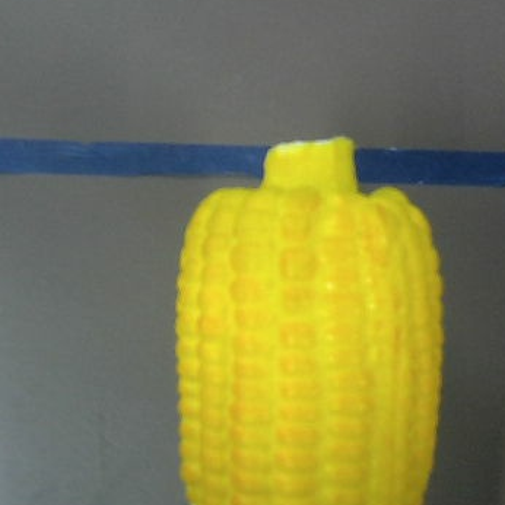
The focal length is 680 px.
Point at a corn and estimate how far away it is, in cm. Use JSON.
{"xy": [311, 330], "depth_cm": 11.0}
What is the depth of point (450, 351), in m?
0.198
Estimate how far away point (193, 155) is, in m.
0.195
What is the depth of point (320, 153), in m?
0.124
